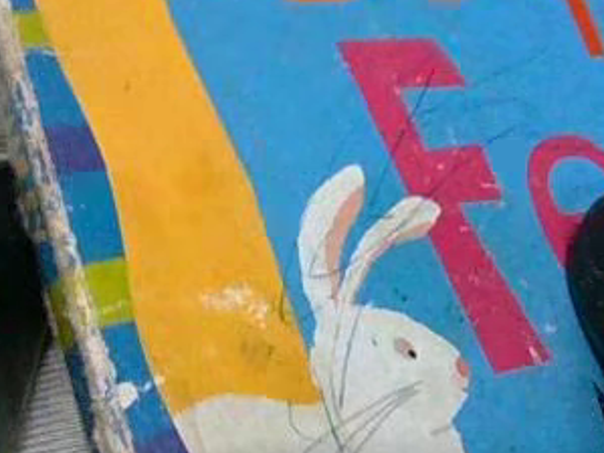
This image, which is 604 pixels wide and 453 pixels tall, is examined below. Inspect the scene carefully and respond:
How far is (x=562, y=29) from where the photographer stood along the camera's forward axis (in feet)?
0.419

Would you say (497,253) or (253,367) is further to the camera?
(497,253)

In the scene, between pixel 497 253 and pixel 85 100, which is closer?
pixel 85 100

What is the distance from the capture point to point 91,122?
80 millimetres

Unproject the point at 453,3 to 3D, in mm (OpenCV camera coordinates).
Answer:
(22, -33, 118)

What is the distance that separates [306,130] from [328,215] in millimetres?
11

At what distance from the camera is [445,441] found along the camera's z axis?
0.085m

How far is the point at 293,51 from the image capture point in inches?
3.92

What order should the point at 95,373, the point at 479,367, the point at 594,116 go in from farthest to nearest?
1. the point at 594,116
2. the point at 479,367
3. the point at 95,373

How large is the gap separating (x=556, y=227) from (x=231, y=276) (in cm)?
4.9

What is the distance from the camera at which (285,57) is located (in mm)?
98

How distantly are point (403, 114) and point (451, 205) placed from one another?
0.52 inches

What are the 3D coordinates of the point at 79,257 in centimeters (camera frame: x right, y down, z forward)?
(-2.0, 0.3, 7.3)

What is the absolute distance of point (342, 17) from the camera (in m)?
0.106

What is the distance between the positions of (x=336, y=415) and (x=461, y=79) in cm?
5.3

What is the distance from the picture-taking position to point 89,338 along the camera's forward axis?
71 mm

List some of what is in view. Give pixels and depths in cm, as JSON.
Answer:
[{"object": "book", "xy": [431, 195], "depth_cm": 10.0}]

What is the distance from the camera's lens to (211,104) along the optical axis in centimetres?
8.9
